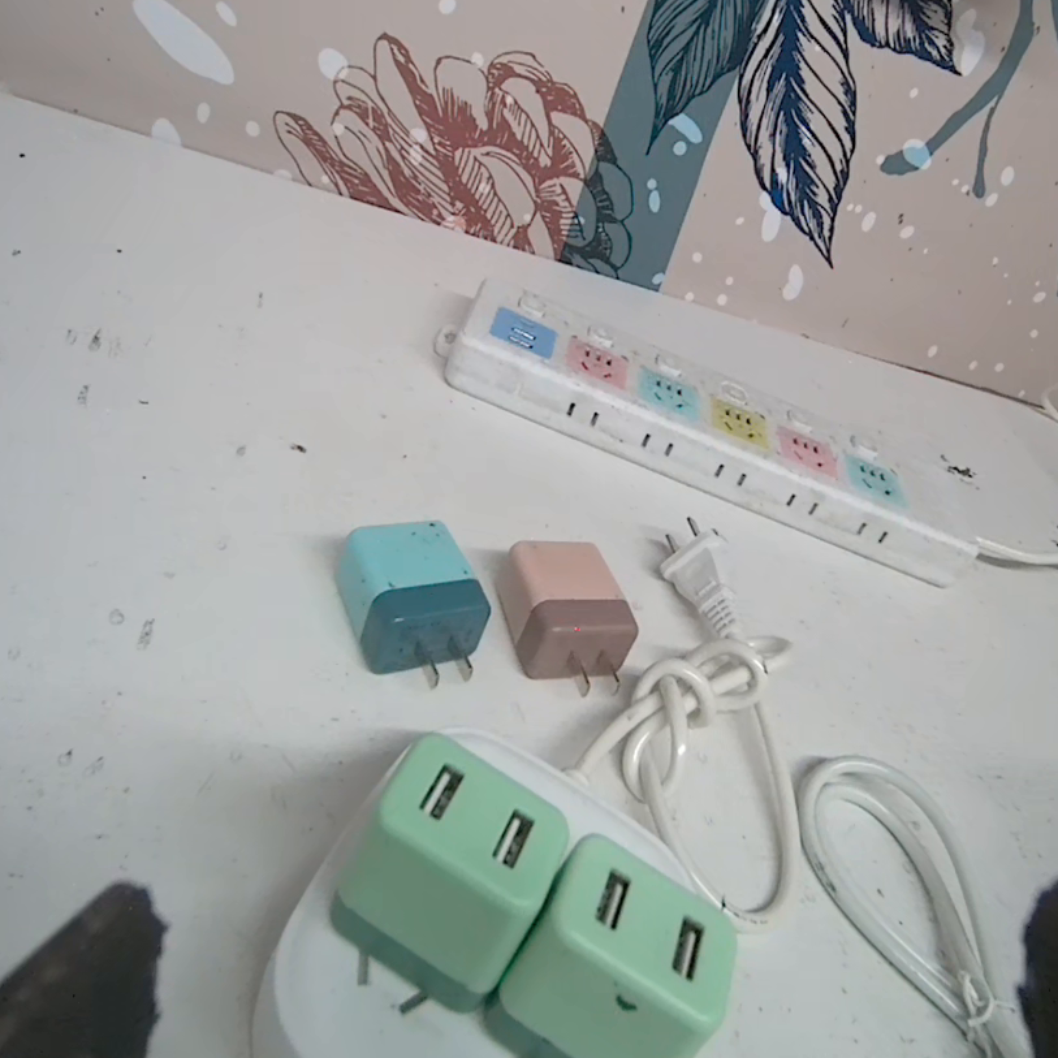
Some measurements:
> open gripper how much for the blue socket block located at (413, 595) (centimeters)?
About 4.4 cm.
> Tell me how wide the teal cube plug located at (448, 877) is. I need it in centimeters.
About 3.8 cm.
> width of the pink charger (centimeters)?
About 4.4 cm.
> The pink charger and the teal cube plug located at (448, 877): which is further from the camera?
The pink charger.
> Depth of the blue socket block located at (413, 595) from the viewer (centimeters)?
About 29.9 cm.
